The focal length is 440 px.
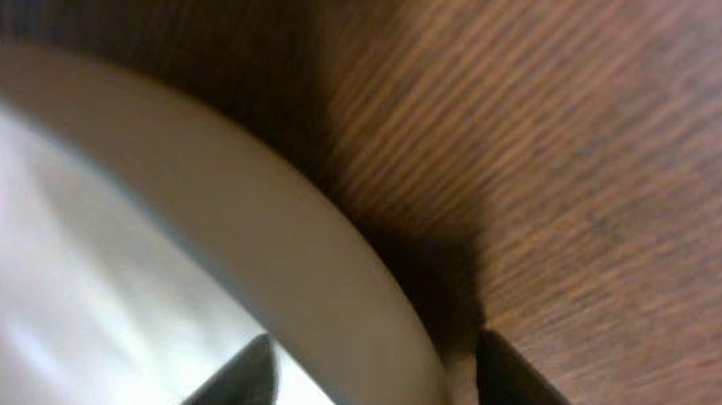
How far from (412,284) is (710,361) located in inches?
2.33

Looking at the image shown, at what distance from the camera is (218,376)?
0.241 ft

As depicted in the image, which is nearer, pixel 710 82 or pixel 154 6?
pixel 710 82

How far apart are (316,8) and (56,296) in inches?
5.02

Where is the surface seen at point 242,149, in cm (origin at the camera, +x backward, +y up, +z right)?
(-7.4, 0.9, -2.0)

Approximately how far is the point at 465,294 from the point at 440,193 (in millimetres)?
25

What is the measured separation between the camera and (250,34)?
8.8 cm

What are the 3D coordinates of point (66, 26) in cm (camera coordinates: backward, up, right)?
(-10.7, 4.4, -7.3)

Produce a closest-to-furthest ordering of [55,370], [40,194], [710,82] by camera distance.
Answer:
1. [710,82]
2. [40,194]
3. [55,370]

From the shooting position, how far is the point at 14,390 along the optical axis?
148 millimetres

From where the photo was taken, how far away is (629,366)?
0.292ft

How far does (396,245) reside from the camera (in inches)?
3.85

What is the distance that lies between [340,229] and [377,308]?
1.5 centimetres

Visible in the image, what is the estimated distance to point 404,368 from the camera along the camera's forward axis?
71mm

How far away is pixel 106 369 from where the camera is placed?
15.0 centimetres

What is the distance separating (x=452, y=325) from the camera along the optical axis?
102 mm

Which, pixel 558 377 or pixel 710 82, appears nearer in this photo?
pixel 710 82

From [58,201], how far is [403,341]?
0.106m

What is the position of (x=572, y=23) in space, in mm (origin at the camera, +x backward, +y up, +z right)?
(-65, 27, 32)

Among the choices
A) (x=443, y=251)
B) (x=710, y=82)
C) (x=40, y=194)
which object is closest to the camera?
(x=710, y=82)

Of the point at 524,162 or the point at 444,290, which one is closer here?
the point at 524,162

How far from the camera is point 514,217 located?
8.3cm
